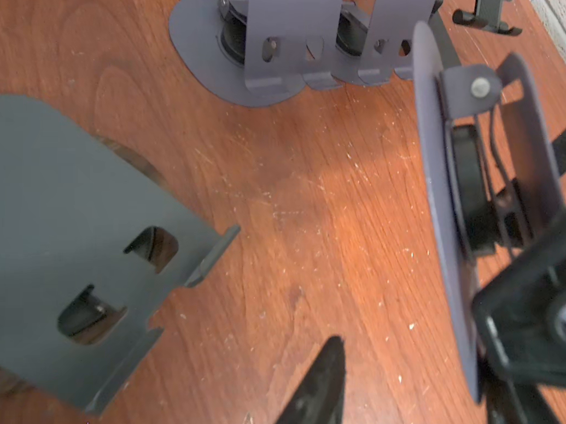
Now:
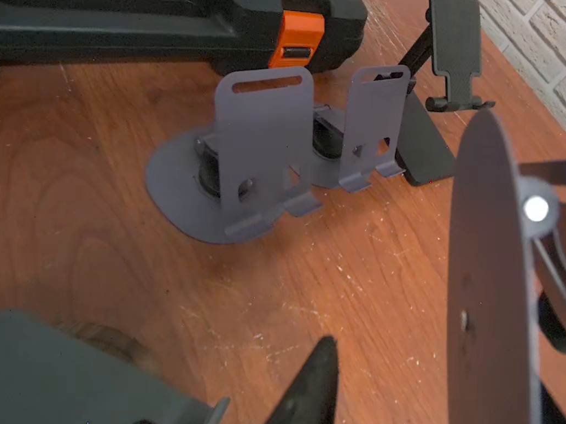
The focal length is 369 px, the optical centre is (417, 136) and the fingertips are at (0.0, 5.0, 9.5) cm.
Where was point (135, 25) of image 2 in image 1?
out of view
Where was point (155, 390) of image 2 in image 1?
[171, 206]
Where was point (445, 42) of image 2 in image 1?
out of view
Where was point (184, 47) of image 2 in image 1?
out of view
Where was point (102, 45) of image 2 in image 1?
out of view
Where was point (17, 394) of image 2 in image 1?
[46, 174]
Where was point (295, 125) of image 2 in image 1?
out of view
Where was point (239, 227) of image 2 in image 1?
[259, 83]
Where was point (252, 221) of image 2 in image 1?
[272, 82]
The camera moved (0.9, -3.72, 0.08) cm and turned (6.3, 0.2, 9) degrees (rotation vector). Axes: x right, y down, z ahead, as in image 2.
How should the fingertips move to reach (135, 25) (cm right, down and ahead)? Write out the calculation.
In image 1: out of view, so can't triangulate
Depth by eye ≈ 22.1 cm
Right of the camera ≈ -16.9 cm
Down from the camera ≈ -6.3 cm
Offset = (right, down, depth) - fingertips = (-16.9, -6.3, 22.1) - (0.0, 5.0, 9.5) = (-16.9, -11.3, 12.6) cm
Between the fingers? no
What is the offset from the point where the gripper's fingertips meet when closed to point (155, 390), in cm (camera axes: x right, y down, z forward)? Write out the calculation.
In image 1: (171, 206)
Lens distortion: small, but non-square pixels can throw off triangulation
Depth by eye ≈ 15.4 cm
Right of the camera ≈ -11.0 cm
Down from the camera ≈ 10.0 cm
Offset = (right, down, depth) - fingertips = (-11.0, 10.0, 15.4) - (0.0, 5.0, 9.5) = (-11.0, 5.0, 5.9) cm
Between the fingers? no
